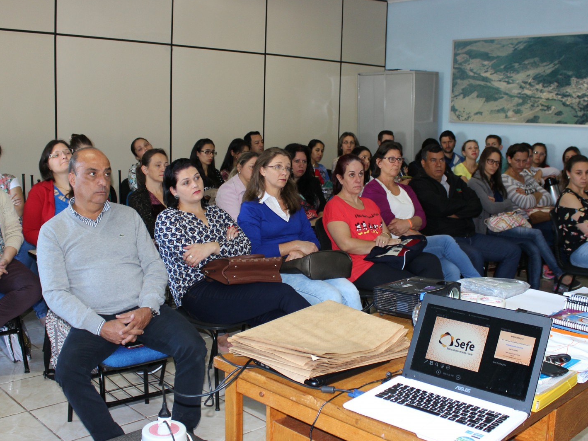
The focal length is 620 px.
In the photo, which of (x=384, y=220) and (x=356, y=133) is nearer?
(x=384, y=220)

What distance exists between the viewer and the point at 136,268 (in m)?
2.96

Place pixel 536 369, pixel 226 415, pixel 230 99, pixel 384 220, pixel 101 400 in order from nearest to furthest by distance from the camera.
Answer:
pixel 536 369
pixel 226 415
pixel 101 400
pixel 384 220
pixel 230 99

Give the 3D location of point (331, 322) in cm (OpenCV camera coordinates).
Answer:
(12, 34, 205)

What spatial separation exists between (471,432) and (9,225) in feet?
10.3

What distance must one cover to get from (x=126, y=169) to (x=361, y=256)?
13.1 ft

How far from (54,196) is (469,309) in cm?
310

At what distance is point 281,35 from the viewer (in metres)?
8.14

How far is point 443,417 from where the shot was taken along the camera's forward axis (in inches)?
62.8

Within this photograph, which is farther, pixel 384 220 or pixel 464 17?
pixel 464 17

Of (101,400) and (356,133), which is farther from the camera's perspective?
(356,133)

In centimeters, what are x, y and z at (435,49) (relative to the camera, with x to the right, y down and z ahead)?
(201, -244, 873)

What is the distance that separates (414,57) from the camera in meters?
8.97

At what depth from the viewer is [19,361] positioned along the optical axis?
12.6 ft

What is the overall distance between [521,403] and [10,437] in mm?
2384

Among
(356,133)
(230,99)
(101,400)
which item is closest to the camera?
(101,400)

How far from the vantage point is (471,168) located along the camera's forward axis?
7082 millimetres

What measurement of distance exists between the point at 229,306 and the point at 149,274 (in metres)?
0.42

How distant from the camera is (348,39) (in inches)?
349

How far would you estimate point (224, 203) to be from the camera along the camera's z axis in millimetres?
4496

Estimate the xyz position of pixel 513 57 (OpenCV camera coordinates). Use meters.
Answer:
(2.81, -2.09, 7.87)

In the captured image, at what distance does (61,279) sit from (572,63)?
6744 mm

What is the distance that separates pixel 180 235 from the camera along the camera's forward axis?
10.2 feet
